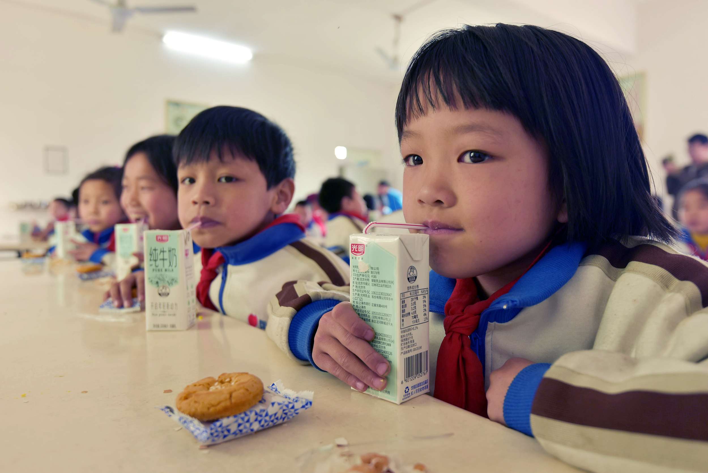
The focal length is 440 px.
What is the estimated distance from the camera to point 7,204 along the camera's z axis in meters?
5.09

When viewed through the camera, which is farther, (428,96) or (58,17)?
(58,17)

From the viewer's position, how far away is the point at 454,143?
0.59 m

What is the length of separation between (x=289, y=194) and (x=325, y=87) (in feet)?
22.5

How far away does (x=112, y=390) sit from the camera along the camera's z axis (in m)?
0.57

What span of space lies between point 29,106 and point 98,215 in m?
4.00

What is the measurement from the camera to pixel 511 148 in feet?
1.90

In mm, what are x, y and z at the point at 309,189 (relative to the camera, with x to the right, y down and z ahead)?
(-756, -803, 7539)

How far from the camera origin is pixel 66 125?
213 inches

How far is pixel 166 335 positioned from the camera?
86cm

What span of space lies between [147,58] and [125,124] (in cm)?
100

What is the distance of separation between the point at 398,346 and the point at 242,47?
691 centimetres

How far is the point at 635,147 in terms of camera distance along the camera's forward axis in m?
0.64

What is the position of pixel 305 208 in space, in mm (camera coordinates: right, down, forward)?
(-643, -369, 5781)

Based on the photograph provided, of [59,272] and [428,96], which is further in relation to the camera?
[59,272]

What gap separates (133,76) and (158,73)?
34 cm

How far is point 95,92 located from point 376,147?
4.73m

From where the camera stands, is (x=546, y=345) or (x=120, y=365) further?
(x=120, y=365)

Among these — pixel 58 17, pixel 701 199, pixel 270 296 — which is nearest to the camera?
pixel 270 296

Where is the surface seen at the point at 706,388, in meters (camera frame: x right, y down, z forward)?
(0.27, 0.12, 0.33)

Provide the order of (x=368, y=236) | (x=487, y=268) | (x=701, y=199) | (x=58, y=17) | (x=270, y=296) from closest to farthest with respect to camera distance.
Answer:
1. (x=368, y=236)
2. (x=487, y=268)
3. (x=270, y=296)
4. (x=701, y=199)
5. (x=58, y=17)

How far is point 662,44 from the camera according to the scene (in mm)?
5816

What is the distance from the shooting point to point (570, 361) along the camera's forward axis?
0.41 metres
